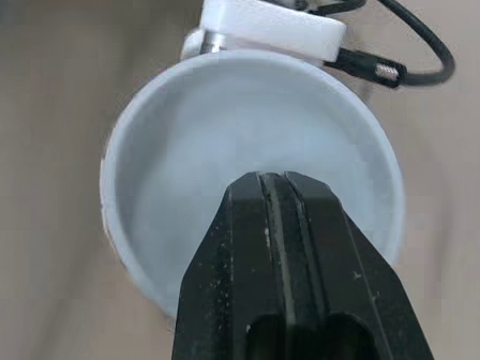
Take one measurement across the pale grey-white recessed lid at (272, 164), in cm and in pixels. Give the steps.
Real size ≈ 6.6 cm
Edges: (101, 205), (387, 137)
Apparent size = √((387 - 101)² + (205 - 137)²) = 294 px
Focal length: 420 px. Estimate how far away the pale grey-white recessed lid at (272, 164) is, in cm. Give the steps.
Distance = focal length × real size / apparent size = 420 × 6.6 / 294 = 9.4 cm
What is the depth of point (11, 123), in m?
0.23
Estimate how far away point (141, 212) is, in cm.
9.4
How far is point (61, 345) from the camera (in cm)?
19.6
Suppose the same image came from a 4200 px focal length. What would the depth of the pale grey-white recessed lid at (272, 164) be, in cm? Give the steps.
Distance = focal length × real size / apparent size = 4200 × 6.6 / 294 = 94.3 cm
